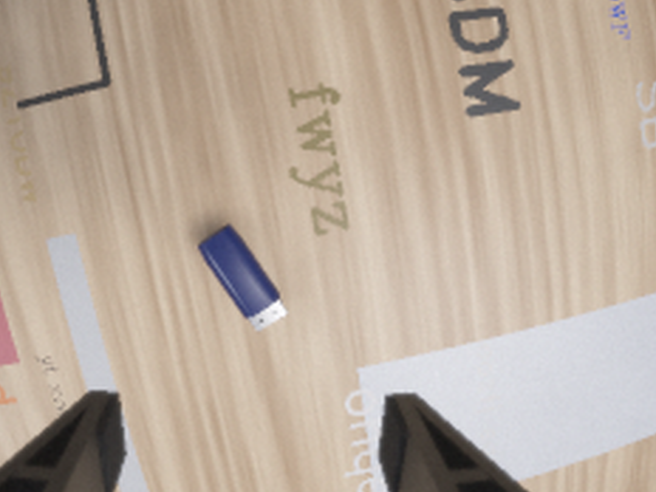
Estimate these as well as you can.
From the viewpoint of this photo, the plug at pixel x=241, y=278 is 208 mm away.
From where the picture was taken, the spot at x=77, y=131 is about 201 mm away.
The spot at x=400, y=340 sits 232 mm from the camera.
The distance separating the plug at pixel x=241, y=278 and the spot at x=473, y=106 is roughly 107 mm.
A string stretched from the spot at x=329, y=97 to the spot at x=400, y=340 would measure 97 mm.
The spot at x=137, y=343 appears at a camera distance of 220 mm.
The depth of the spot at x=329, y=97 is 210 mm.
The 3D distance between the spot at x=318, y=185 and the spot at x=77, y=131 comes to 91 mm.
